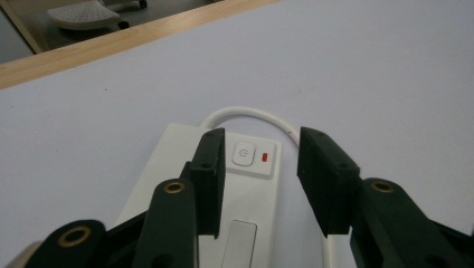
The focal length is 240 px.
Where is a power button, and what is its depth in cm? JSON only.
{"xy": [244, 153], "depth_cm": 16.1}
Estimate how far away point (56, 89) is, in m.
0.242
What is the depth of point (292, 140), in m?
0.201
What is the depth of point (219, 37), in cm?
30.6
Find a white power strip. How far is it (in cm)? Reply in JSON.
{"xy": [240, 248], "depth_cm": 12.4}
